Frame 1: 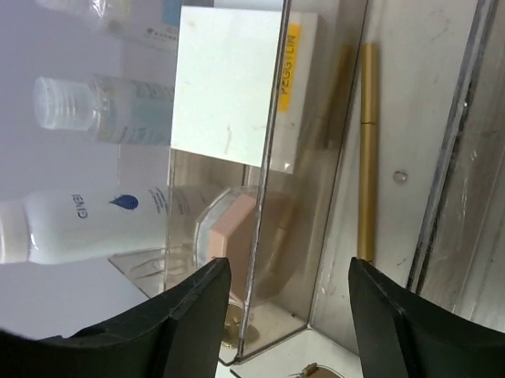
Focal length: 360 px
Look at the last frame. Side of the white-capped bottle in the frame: left.
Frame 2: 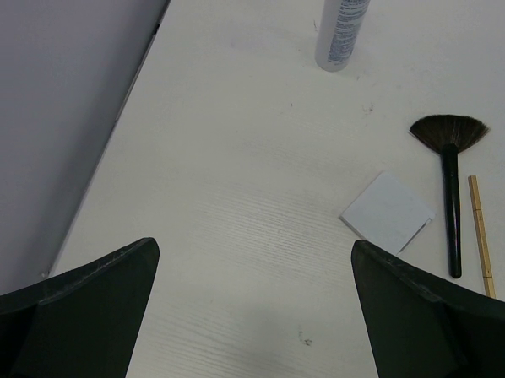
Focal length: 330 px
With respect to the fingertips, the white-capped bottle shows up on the right side of the frame.
